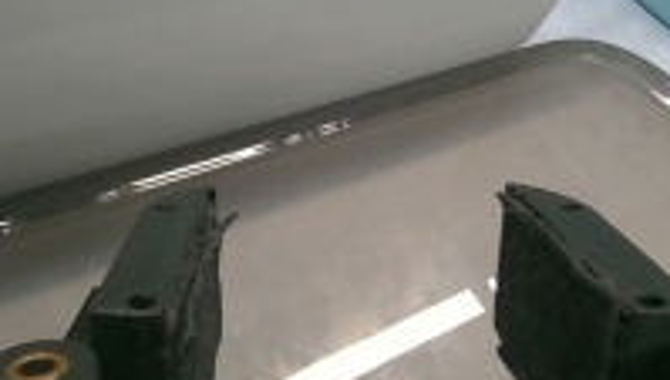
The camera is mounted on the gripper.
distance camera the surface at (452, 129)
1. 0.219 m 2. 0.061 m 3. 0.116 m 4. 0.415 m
1
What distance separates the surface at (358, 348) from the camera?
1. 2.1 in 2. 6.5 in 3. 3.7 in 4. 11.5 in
2
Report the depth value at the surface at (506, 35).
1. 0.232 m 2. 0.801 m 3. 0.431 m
1
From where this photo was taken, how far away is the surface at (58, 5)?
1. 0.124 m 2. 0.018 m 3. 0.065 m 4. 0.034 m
1
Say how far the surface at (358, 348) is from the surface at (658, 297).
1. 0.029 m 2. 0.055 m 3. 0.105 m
3
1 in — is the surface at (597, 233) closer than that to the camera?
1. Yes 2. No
2
